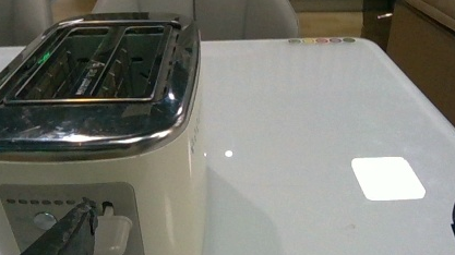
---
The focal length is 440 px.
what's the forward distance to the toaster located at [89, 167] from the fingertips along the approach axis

Roughly 12.6 centimeters.

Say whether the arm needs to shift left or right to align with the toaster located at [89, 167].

Left, no doubt.

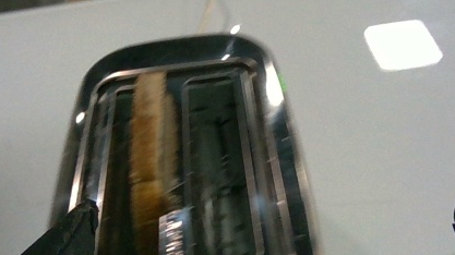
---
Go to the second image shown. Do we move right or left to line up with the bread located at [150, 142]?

Left for the bread located at [150, 142].

